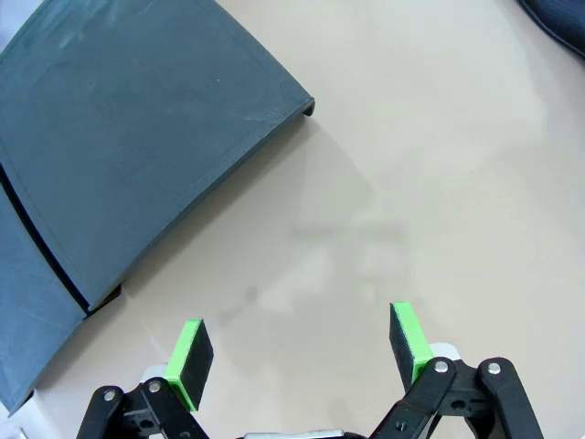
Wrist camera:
Query: What is the direct line distance between the stand seen at (128, 136) and the point at (84, 268)?
Result: Just about 99 mm.
Query: How far away from the viewer does the stand seen at (128, 136) sit?
Result: 198 mm or so.
Query: Measure the straight-line distance from the point at (74, 93) to the point at (281, 141).
Result: Just about 168 mm.
Query: What's the distance from my viewpoint to the point at (577, 223)?
Result: Roughly 210 mm.
Query: Quick one: depth of the point at (555, 323)?
Result: Roughly 206 mm from the viewpoint.
Query: Depth check: which is nearer the camera, the point at (264, 402) or the point at (84, 268)?
Result: The point at (84, 268) is closer.
Query: Work out how far the point at (281, 141) is from the camera's viewpoint.
Result: About 257 mm.
